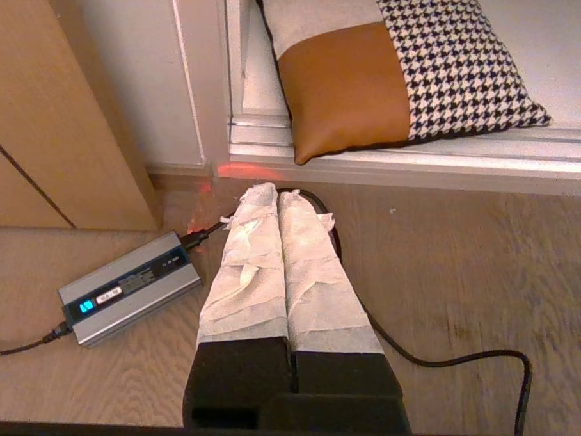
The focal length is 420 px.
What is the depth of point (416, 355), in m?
0.692
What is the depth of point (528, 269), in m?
0.750
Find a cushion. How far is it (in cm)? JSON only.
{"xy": [437, 52], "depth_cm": 70.5}
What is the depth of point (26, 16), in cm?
35.7
